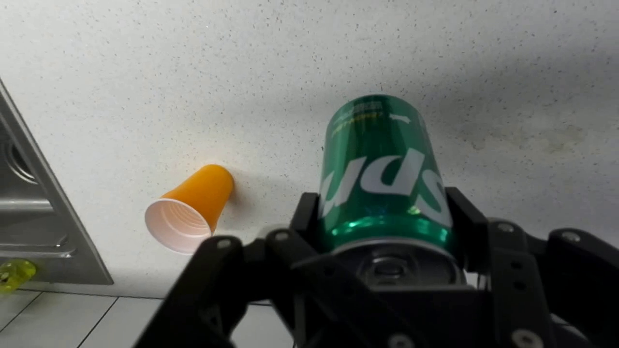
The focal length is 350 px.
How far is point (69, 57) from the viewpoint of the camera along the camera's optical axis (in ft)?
1.538

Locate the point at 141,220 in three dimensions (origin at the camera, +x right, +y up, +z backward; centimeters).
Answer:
(-29.6, -8.0, -61.7)

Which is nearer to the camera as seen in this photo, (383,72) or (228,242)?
(228,242)

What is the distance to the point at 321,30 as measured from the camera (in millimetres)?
393

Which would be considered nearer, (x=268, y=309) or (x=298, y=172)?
(x=298, y=172)

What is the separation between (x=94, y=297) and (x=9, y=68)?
1.612ft

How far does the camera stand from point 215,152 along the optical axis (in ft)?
1.678

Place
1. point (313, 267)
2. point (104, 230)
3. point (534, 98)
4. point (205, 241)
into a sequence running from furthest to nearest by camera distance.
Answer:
1. point (104, 230)
2. point (534, 98)
3. point (205, 241)
4. point (313, 267)

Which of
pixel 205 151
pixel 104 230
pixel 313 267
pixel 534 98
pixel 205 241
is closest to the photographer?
pixel 313 267

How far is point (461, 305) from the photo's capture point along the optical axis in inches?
3.57

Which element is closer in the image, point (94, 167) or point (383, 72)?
point (383, 72)

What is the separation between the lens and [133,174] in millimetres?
560

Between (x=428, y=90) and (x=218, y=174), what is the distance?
30.1 centimetres

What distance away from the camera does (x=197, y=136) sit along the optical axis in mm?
500

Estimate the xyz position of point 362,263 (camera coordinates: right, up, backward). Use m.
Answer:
(0.017, -0.030, -0.120)

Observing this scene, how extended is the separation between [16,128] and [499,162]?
700 millimetres

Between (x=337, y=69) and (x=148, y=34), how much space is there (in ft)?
0.771

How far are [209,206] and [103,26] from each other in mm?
257

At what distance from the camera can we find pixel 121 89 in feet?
1.579

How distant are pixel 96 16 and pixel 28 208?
559 mm

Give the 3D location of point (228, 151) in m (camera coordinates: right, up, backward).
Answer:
(-0.120, 0.033, -0.507)

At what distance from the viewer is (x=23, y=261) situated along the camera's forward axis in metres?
0.746

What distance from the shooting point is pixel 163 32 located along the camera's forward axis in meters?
0.427
